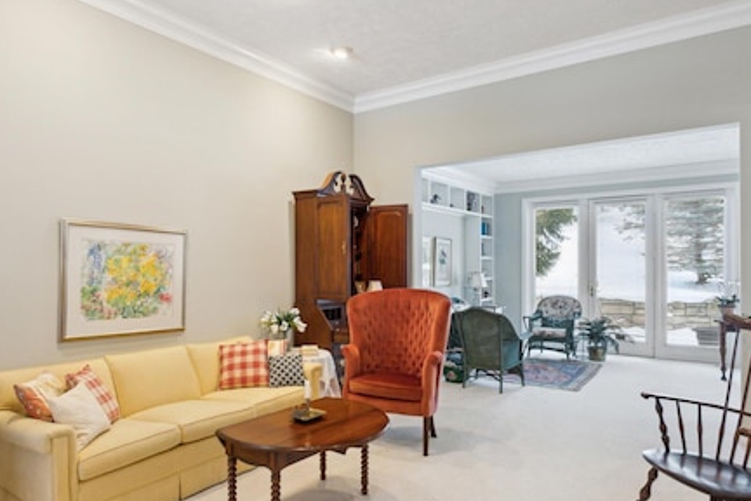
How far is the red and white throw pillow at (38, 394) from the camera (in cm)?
284.2
